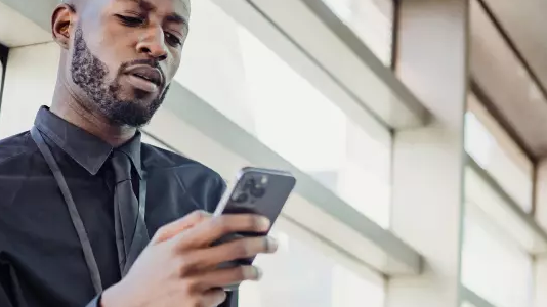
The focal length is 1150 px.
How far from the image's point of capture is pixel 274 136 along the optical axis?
4169 millimetres

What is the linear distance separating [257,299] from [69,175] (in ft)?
7.05

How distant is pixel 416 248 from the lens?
199 inches

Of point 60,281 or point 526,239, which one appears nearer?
point 60,281

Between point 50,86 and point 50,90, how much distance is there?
14 millimetres

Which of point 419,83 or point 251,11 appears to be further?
point 419,83

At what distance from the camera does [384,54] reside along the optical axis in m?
5.22

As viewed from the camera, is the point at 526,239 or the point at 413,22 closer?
the point at 413,22

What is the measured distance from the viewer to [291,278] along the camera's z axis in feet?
13.8

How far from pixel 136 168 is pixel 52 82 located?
2.00 ft

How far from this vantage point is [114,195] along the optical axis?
1835 millimetres

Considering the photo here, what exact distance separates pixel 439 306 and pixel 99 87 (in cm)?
334

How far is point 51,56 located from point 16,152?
2.27 ft

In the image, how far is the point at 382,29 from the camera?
522 cm

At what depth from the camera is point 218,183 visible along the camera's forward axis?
6.91 feet

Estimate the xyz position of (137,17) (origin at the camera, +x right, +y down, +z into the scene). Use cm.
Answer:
(-22, -22, 184)

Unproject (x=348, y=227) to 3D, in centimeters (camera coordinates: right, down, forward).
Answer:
(27, 26, 412)

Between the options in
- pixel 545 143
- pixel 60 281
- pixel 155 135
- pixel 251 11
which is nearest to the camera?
pixel 60 281

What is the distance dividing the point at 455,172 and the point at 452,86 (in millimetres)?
387

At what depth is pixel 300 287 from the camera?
14.1 ft

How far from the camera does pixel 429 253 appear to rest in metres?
5.02

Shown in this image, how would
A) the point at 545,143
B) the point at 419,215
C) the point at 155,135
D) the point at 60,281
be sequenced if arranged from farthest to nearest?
1. the point at 545,143
2. the point at 419,215
3. the point at 155,135
4. the point at 60,281

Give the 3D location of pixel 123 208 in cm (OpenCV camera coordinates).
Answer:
(-24, 9, 181)
